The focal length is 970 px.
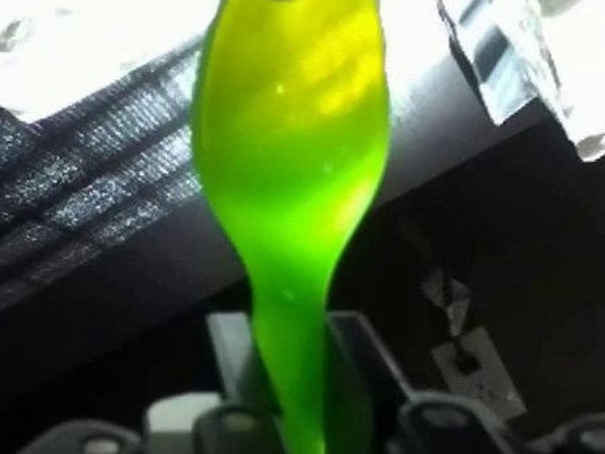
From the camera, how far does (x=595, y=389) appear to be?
38.67 inches

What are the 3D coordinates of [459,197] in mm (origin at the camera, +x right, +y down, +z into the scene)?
(153, -29, 1030)

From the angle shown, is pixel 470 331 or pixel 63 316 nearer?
pixel 63 316

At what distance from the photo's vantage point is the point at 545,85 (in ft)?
1.413

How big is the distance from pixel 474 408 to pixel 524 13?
0.258 m

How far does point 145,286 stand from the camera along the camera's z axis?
64.6 cm

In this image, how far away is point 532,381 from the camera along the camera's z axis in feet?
3.259

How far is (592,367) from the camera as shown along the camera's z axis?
0.985 metres

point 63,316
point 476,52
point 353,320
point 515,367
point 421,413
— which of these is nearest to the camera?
point 421,413

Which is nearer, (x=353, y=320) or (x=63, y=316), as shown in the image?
(x=353, y=320)

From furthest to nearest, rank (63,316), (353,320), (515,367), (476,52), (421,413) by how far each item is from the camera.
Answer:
(515,367) → (63,316) → (476,52) → (353,320) → (421,413)

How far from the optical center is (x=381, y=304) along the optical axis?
103.0cm

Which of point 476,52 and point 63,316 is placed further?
point 63,316

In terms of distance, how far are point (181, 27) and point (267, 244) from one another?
262mm

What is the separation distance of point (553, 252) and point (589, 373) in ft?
0.390

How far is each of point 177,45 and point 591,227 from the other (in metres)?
0.669

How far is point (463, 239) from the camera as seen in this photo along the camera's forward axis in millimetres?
1023

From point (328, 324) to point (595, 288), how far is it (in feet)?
2.871

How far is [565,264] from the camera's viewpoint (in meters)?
1.002

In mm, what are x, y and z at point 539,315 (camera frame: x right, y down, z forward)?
(223, 86, 1000)

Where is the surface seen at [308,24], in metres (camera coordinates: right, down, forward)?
(0.000, -0.030, 0.146)

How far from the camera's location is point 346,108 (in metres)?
0.151
